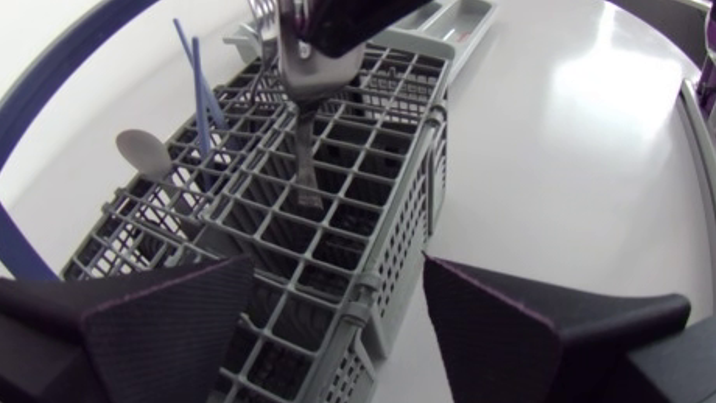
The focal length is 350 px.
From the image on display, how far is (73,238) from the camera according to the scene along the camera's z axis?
32.0 cm

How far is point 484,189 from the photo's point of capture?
0.929ft

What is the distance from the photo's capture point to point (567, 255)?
0.750 feet

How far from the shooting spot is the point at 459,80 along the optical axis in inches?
15.56

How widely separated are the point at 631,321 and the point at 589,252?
234 millimetres

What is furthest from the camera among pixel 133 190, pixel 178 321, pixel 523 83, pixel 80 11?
pixel 80 11

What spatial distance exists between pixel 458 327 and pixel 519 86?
1.236ft

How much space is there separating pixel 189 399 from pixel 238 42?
50.5 centimetres

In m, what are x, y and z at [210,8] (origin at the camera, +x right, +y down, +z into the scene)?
(-0.339, -0.437, 0.671)

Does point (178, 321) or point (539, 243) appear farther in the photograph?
point (539, 243)

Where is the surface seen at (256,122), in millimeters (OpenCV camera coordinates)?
(-59, -46, 196)

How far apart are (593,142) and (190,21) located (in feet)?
2.548

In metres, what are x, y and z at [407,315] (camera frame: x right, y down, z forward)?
(0.033, 0.076, 0.225)

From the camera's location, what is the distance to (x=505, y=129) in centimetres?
32.6

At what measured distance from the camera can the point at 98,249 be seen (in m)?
0.143

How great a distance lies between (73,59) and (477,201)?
10.85 inches

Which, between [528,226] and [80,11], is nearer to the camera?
[528,226]

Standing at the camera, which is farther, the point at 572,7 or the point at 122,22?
the point at 572,7

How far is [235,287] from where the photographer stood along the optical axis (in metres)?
0.093

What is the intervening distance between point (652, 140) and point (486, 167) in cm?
21.2

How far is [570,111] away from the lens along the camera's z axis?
331 mm

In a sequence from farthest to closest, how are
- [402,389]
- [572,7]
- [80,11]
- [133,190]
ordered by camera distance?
[572,7] → [80,11] → [402,389] → [133,190]

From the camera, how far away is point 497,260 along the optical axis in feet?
0.785
